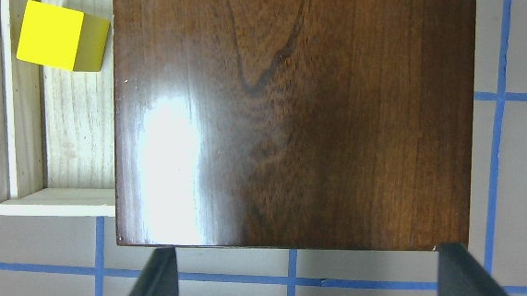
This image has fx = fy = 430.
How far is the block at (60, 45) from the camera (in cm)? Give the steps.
Actual span ≈ 4.7 cm
Edge pixels: (56, 66), (69, 9)
Apparent span = √((69 − 56)² + (66 − 9)²) = 58 px
Distance = focal length × actual span ÷ apparent span = 430 × 4.7 ÷ 58 = 34.8 cm
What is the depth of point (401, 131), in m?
0.307
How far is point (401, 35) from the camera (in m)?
0.303
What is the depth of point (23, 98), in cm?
37.8
